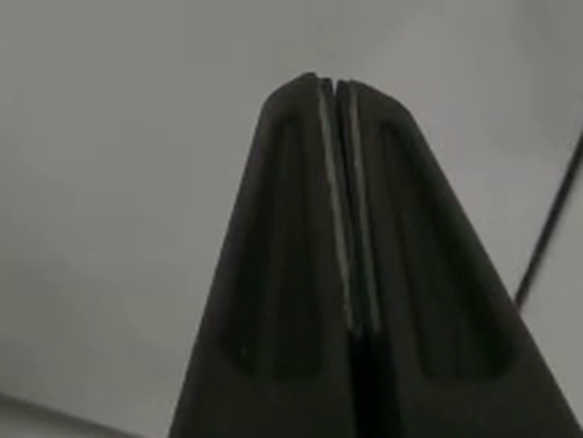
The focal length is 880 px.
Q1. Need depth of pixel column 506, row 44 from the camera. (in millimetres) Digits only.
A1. 274

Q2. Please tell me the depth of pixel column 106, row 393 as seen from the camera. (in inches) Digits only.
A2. 25.5

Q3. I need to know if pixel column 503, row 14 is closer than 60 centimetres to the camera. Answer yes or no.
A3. yes

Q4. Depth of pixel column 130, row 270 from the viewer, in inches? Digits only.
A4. 18.6

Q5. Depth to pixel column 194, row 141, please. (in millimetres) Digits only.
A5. 360

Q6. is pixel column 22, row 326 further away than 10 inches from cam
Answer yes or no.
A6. yes

